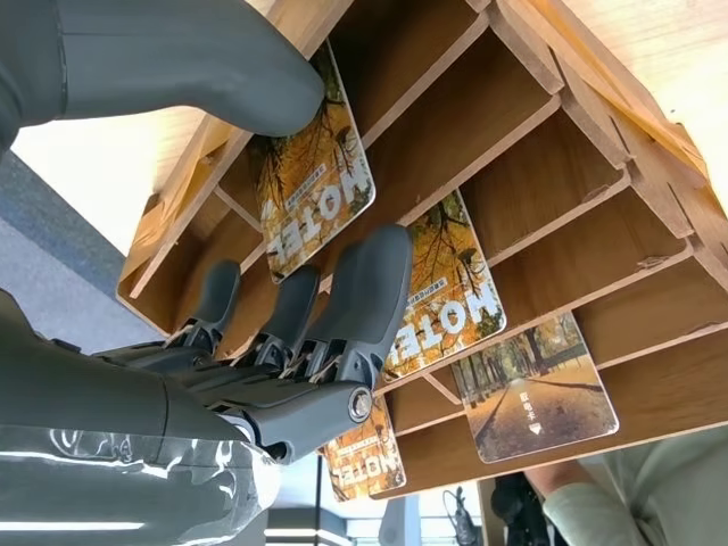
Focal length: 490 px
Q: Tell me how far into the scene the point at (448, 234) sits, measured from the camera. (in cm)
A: 15.8
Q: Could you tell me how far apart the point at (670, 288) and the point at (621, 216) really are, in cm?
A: 2.7
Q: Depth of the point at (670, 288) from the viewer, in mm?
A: 150
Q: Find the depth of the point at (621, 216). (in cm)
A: 14.6
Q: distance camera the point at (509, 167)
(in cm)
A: 15.7
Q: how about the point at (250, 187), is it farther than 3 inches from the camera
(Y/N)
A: Y
